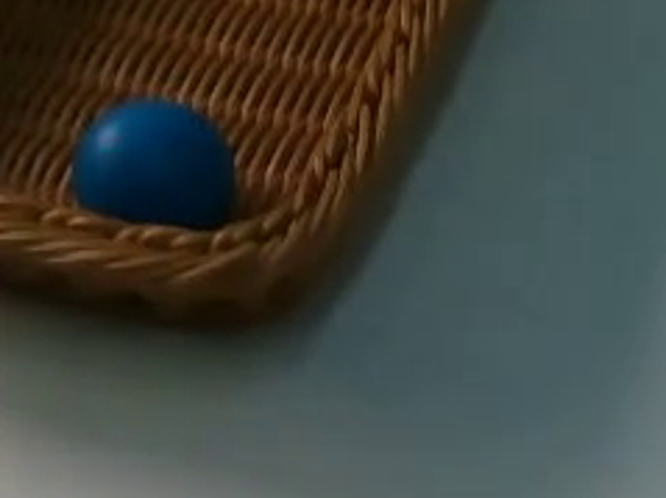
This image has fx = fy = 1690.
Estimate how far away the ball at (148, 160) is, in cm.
45.5
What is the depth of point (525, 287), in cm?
49.1
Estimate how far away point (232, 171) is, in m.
0.49
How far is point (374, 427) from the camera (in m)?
0.46
